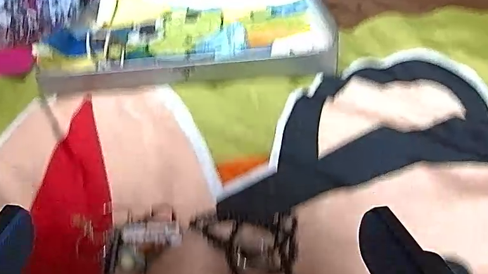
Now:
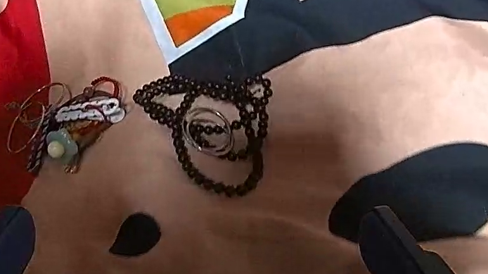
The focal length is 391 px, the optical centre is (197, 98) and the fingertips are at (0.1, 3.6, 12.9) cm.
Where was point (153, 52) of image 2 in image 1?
[202, 188]
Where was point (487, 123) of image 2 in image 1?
[454, 242]
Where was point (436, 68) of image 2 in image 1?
[418, 205]
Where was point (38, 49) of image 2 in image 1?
[101, 175]
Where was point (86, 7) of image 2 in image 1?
[143, 145]
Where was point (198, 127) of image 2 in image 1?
[244, 251]
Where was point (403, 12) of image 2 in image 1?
[397, 161]
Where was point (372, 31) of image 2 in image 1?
[374, 174]
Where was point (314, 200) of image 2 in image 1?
out of view
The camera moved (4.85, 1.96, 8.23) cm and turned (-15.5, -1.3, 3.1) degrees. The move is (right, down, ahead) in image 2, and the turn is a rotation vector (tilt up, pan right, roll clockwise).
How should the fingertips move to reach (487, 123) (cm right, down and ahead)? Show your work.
In image 1: (454, 242)
Lens distortion: too large to triangulate
Depth by eye ~ 16.9 cm
Right of the camera ~ 15.8 cm
Down from the camera ~ 1.4 cm
From the fingertips = (right, down, depth) - fingertips = (15.8, 1.4, 16.9) - (0.1, 3.6, 12.9) = (15.7, -2.2, 4.0) cm
Between the fingers? no
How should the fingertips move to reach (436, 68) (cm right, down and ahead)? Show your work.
In image 1: (418, 205)
Lens distortion: too large to triangulate
Depth by eye ~ 19.5 cm
Right of the camera ~ 13.8 cm
Down from the camera ~ -1.7 cm
From the fingertips = (right, down, depth) - fingertips = (13.8, -1.7, 19.5) - (0.1, 3.6, 12.9) = (13.7, -5.3, 6.6) cm
Between the fingers? no
